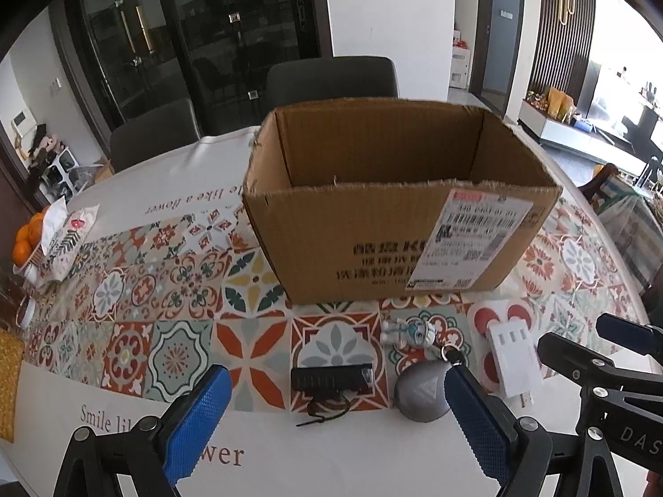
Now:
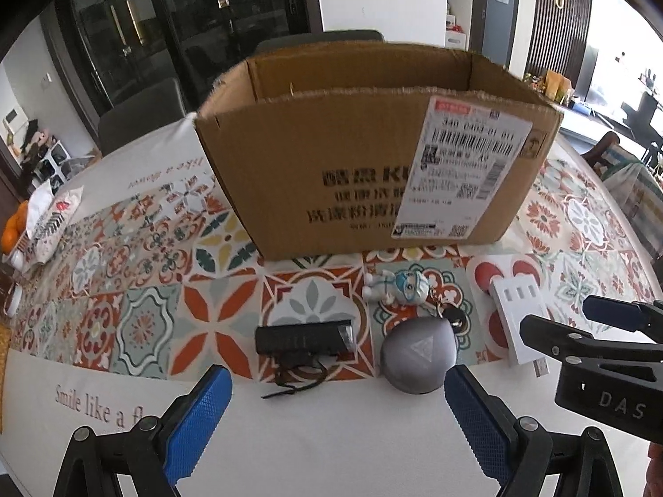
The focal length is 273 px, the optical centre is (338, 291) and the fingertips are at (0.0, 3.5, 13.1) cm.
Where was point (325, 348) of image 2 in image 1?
[349, 385]
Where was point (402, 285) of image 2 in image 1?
[414, 333]
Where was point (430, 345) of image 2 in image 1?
[434, 384]
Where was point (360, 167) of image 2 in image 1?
[385, 241]
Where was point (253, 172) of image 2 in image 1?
[293, 242]
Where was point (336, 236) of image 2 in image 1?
[357, 288]
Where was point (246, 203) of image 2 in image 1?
[283, 261]
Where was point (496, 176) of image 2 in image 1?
[498, 243]
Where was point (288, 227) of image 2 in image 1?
[318, 281]
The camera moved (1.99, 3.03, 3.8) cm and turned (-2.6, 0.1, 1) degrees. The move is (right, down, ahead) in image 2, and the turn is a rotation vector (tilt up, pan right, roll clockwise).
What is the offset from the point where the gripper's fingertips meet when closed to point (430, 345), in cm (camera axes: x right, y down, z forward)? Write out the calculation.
Match in image 1: (434, 384)
Lens distortion: too large to triangulate
Depth ≈ 17.3 cm
Right of the camera ≈ 6.2 cm
Down from the camera ≈ 3.6 cm
From the fingertips = (right, down, depth) - fingertips = (6.2, 3.6, 17.3) - (0.0, 3.5, 13.1) = (6.2, 0.1, 4.2) cm
Would the fingertips close on that exact spot? no
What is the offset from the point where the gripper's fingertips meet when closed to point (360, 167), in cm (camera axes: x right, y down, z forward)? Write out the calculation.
Match in image 1: (385, 241)
Lens distortion: too large to triangulate
Depth ≈ 15.5 cm
Right of the camera ≈ 1.4 cm
Down from the camera ≈ -7.6 cm
From the fingertips = (right, down, depth) - fingertips = (1.4, -7.6, 15.5) - (0.0, 3.5, 13.1) = (1.4, -11.1, 2.4) cm
Would the fingertips close on that exact spot? no
